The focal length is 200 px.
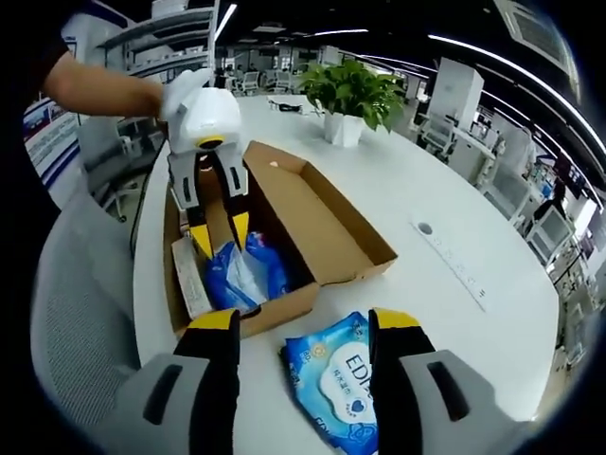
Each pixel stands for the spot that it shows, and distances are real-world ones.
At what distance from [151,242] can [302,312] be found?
30.9 centimetres

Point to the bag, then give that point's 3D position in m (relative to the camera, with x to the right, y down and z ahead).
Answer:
(240, 275), at (-0.076, 0.061, 0.226)

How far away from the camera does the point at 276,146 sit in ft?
2.07

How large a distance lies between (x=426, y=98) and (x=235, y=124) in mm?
6174

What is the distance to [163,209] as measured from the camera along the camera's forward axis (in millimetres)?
368

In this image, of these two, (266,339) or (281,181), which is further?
(281,181)

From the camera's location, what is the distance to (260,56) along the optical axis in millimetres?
4496

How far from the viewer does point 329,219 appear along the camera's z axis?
1.163 ft

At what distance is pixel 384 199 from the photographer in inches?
18.55

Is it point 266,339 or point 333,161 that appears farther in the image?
point 333,161

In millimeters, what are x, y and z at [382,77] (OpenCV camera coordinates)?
(261, -490, 495)

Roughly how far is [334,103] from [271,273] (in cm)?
56.8

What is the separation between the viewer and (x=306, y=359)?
18.0cm

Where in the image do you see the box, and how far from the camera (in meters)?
[285,307], 0.193 meters

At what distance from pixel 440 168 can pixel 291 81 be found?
5.74 m

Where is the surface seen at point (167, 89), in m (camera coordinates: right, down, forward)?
(-0.117, -0.115, 0.111)

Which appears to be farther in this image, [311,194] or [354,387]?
[311,194]

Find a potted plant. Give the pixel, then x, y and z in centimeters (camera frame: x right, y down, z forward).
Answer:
(354, 95), at (16.2, -41.1, 52.7)

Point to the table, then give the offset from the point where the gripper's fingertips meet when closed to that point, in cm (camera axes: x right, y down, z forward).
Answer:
(455, 256), offset (33.6, 1.8, 22.8)

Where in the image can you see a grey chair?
(75, 313)

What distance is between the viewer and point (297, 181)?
42.2 centimetres

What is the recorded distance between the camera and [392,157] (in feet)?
2.25
